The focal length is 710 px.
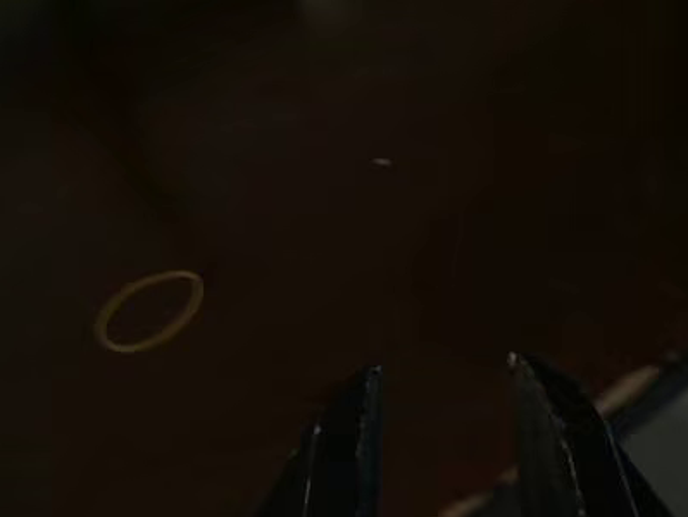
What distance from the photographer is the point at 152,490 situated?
216mm

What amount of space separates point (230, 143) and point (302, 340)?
15.0cm

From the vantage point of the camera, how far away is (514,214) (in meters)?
0.284

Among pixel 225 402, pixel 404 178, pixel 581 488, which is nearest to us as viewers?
pixel 581 488

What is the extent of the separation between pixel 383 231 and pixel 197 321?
83 millimetres

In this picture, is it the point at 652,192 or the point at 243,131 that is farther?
the point at 243,131

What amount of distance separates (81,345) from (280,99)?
18.4 centimetres

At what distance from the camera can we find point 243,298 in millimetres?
276

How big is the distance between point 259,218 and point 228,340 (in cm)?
7.2

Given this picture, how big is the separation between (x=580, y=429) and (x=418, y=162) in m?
0.246

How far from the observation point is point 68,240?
1.077 feet

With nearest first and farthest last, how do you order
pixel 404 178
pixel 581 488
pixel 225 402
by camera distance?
pixel 581 488, pixel 225 402, pixel 404 178

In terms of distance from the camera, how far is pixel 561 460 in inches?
3.18

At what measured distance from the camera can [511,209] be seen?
287mm

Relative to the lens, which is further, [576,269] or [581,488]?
[576,269]

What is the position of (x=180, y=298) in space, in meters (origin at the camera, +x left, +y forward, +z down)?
(0.065, 0.282, 0.016)

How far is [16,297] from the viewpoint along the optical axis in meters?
0.302

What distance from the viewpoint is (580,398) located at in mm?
93

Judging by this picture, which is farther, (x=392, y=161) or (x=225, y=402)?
(x=392, y=161)

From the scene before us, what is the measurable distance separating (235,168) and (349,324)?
128 mm

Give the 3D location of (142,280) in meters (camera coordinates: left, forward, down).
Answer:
(0.083, 0.293, 0.009)

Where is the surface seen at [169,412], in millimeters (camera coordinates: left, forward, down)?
(59, 239, 53)

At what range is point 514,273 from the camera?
0.853 feet
